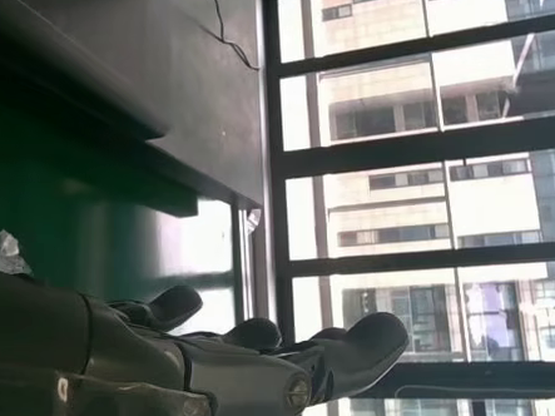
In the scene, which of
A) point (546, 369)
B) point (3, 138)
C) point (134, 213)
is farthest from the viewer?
point (546, 369)

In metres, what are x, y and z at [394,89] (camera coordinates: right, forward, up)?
(0.666, 3.097, 0.681)

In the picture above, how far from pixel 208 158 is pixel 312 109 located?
271.4cm

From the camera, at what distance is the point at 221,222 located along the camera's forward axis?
792 mm

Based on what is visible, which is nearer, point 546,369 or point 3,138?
point 3,138

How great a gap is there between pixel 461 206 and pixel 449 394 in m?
0.935

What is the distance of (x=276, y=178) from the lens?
321.8 cm

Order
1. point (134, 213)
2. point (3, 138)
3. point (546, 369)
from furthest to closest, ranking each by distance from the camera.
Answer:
point (546, 369) > point (134, 213) > point (3, 138)

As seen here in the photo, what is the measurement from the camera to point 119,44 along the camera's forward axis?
39.5 cm

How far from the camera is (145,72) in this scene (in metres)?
0.431

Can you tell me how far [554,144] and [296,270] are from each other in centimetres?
149.7

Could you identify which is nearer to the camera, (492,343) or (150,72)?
(150,72)

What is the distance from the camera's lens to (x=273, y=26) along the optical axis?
10.849 feet

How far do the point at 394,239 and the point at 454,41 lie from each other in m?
1.162

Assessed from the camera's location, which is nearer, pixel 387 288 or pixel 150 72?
pixel 150 72

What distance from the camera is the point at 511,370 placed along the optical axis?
100.00 inches

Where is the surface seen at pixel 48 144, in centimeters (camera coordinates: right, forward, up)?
(-18.7, 43.2, 5.2)

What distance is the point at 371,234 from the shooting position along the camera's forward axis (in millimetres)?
2997

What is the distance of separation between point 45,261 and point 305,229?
9.022 feet

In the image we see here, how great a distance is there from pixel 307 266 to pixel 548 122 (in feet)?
4.811

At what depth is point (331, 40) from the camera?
3.327 m

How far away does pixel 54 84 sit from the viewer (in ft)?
1.152

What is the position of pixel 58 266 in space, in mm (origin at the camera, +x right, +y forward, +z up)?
(-179, 435, -47)
